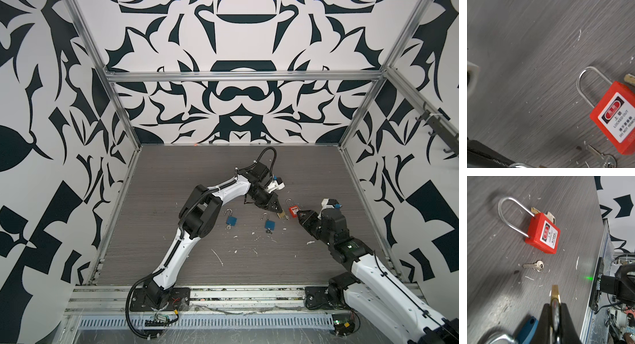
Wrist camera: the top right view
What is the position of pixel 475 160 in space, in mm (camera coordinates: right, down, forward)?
(-61, 59, 173)

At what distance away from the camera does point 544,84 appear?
0.912 feet

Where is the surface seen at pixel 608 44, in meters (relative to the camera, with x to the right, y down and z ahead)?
(0.057, -0.035, 0.224)

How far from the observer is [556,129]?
247 millimetres

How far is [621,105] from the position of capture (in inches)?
6.91

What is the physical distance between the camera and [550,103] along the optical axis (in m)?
0.264

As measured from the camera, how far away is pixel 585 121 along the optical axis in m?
0.221

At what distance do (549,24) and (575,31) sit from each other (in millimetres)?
49

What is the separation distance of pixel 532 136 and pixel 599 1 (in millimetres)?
165

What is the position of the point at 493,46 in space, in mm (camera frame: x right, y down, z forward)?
(-98, -58, 390)

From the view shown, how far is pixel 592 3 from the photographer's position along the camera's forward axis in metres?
0.251

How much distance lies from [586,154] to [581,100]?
0.053m

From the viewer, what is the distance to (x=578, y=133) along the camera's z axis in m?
0.225

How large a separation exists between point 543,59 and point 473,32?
0.236 m

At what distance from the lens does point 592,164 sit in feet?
0.668

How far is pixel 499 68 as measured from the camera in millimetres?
362
